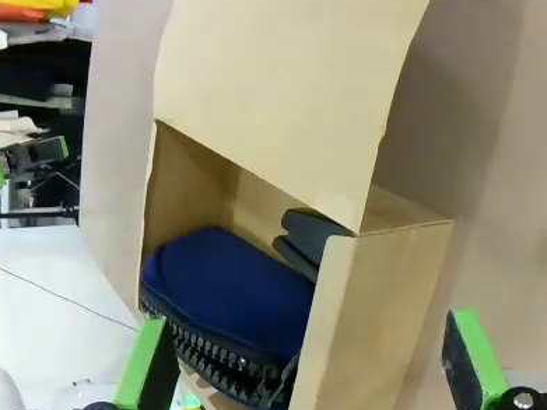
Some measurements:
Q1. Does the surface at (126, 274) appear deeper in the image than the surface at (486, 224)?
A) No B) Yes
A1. B

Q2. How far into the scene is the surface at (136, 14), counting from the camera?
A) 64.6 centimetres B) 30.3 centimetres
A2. A

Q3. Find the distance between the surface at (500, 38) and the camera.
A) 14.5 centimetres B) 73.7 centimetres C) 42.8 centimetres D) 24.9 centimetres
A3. D

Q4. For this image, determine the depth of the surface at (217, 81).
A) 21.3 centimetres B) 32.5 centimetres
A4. B

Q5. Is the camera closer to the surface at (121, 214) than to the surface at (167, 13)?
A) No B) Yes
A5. A

